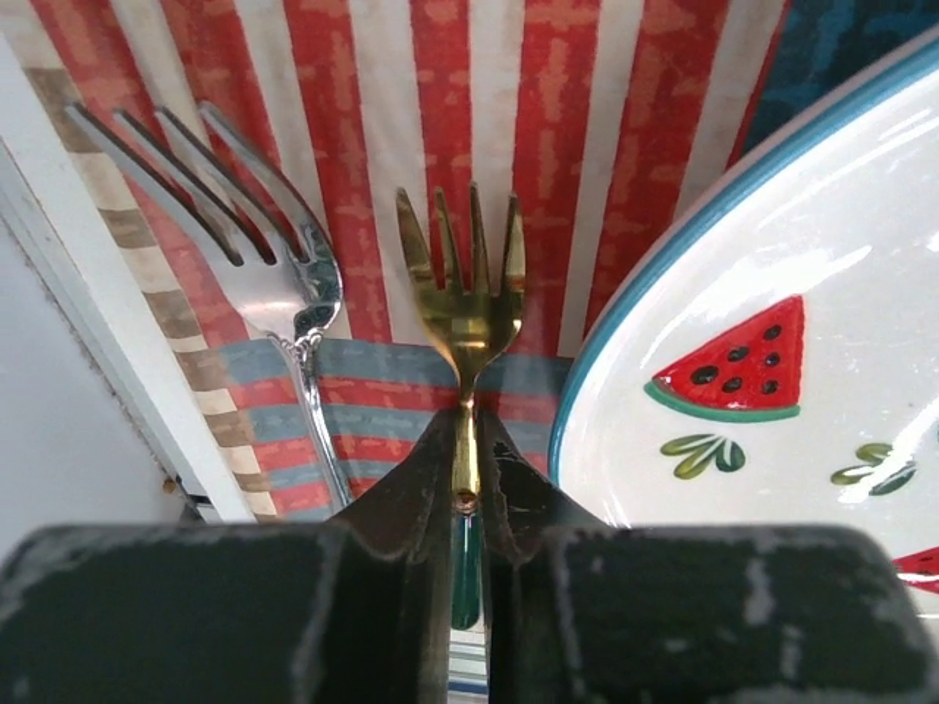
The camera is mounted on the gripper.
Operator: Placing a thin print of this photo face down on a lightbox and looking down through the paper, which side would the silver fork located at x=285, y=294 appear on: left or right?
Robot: right
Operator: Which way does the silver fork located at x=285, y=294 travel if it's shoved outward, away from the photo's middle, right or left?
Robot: left
